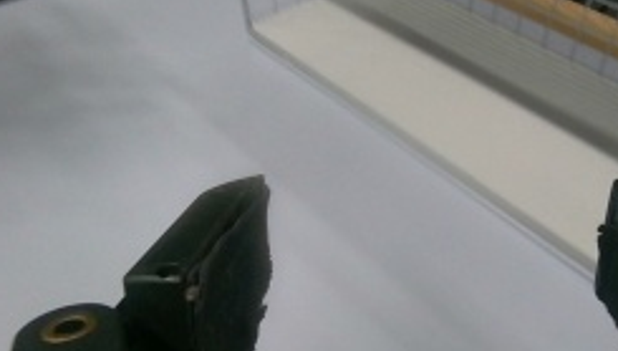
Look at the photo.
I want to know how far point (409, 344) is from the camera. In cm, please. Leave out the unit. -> 27
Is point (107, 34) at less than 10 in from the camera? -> no
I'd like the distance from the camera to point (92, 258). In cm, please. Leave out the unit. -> 33
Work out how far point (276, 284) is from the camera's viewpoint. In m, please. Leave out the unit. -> 0.31
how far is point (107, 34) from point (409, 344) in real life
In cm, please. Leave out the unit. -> 38
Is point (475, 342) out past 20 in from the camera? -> no
